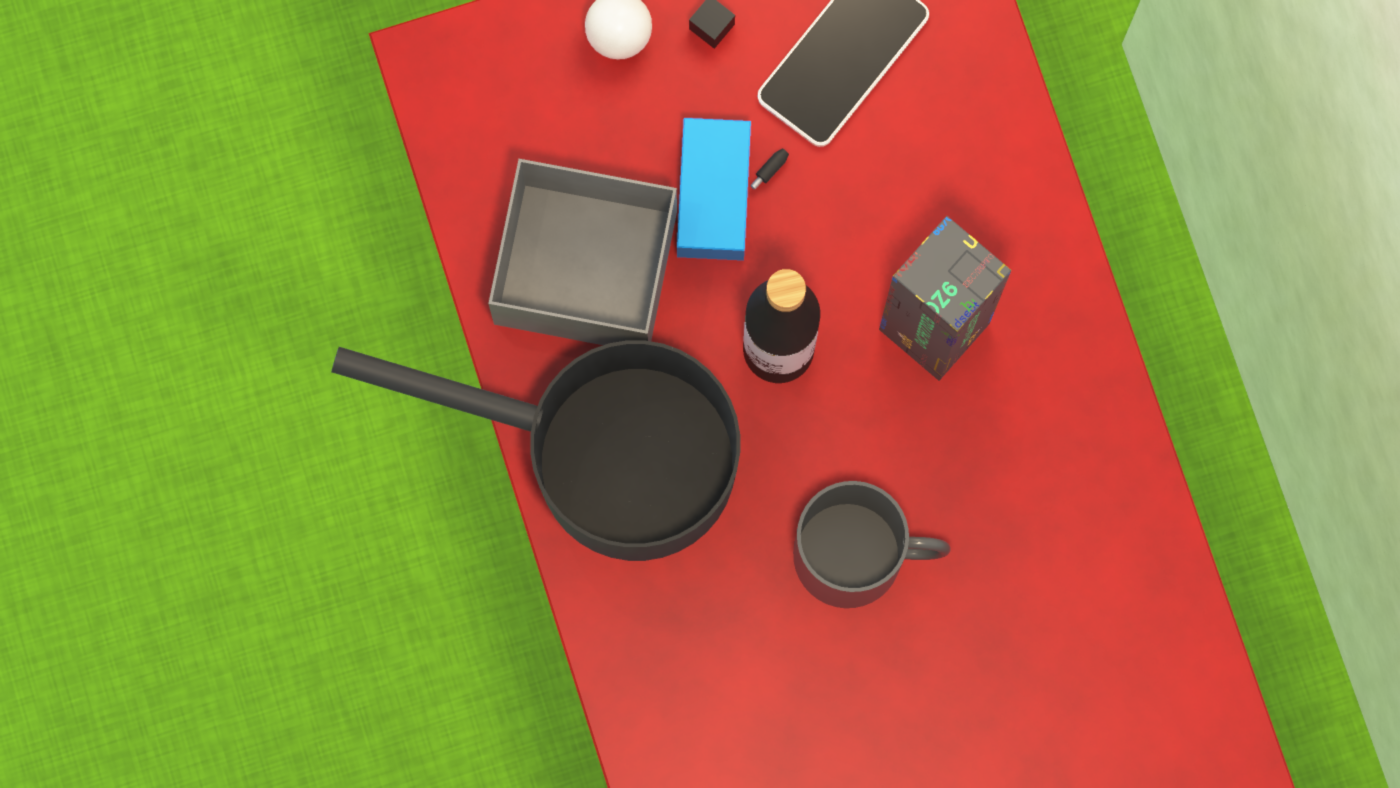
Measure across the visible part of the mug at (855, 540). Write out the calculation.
Actual size: about 10.1 cm
Edge pixels: (798, 577), (902, 511)
Apparent size = sqrt((902 - 798)^2 + (577 - 511)^2) = 123 px
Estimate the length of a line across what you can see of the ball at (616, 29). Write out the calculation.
Actual size: about 5.5 cm
Edge pixels: (585, 29), (651, 29)
Apparent size = 651 - 585 = 66 px
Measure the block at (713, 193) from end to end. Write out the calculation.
Actual size: about 11.9 cm
Edge pixels: (710, 258), (717, 119)
Apparent size = sqrt((717 - 710)^2 + (258 - 119)^2) = 139 px
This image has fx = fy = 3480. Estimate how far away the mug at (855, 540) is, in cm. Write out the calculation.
Distance = focal length * actual size / apparent size = 3480 * 10.1 / 123 = 285.8 cm
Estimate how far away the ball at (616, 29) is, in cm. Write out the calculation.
Distance = focal length * actual size / apparent size = 3480 * 5.5 / 66 = 290.0 cm
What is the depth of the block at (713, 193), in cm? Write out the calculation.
Distance = focal length * actual size / apparent size = 3480 * 11.9 / 139 = 297.9 cm
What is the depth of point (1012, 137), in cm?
295.0
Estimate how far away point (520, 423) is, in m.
2.808
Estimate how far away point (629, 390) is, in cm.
290.4
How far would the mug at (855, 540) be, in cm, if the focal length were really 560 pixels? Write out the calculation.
Distance = focal length * actual size / apparent size = 560 * 10.1 / 123 = 46.0 cm
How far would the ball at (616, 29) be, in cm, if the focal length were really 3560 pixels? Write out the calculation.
Distance = focal length * actual size / apparent size = 3560 * 5.5 / 66 = 296.7 cm
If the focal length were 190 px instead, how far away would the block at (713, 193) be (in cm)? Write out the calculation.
Distance = focal length * actual size / apparent size = 190 * 11.9 / 139 = 16.3 cm
